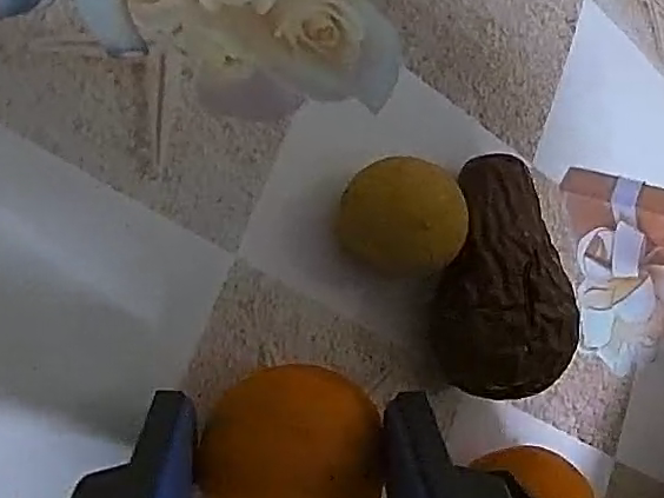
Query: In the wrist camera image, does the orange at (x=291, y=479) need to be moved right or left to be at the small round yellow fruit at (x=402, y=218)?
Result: right
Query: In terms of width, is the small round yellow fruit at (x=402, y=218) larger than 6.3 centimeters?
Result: nope
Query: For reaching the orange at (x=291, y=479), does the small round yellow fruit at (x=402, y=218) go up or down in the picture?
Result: down
